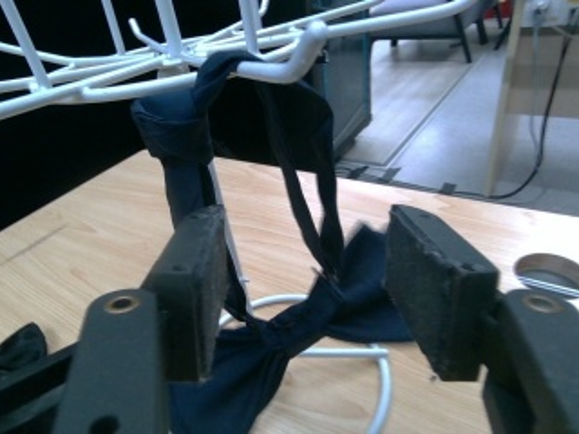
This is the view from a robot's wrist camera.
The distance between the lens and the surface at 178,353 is 7.4 cm.
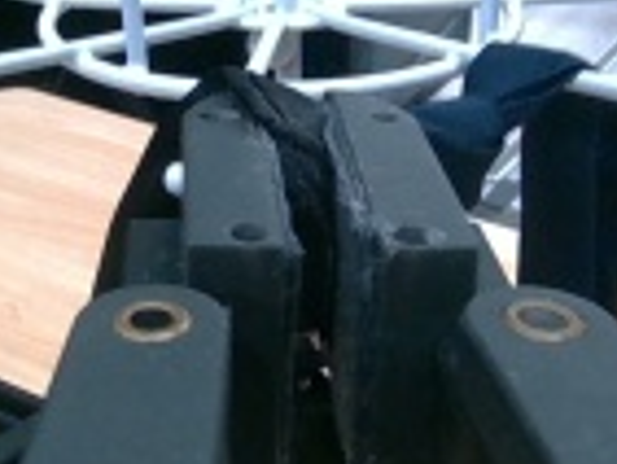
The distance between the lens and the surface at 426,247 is 7.9 cm.
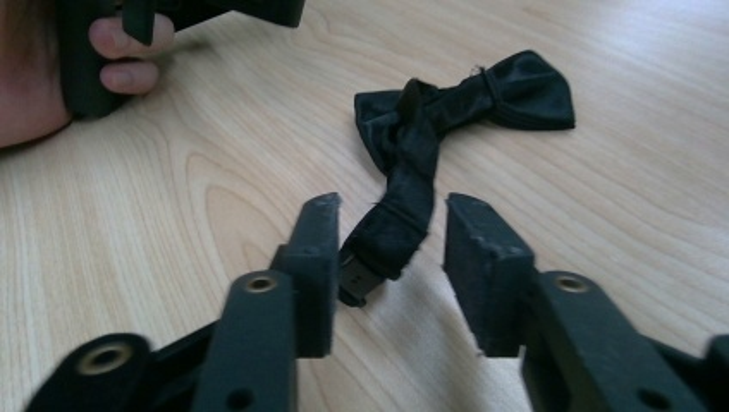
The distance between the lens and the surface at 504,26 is 22.6 cm.
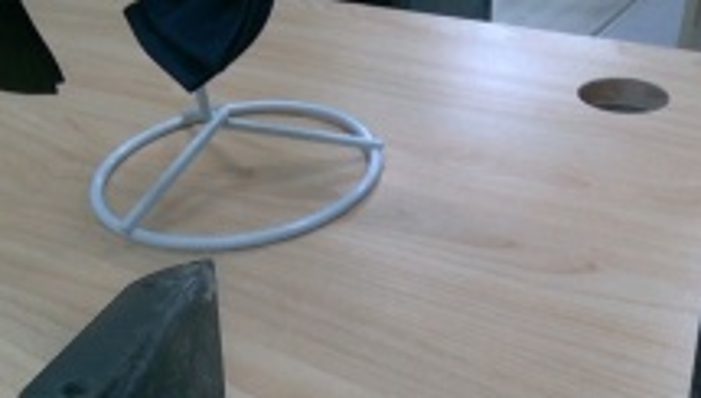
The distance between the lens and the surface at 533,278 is 26.0 cm.
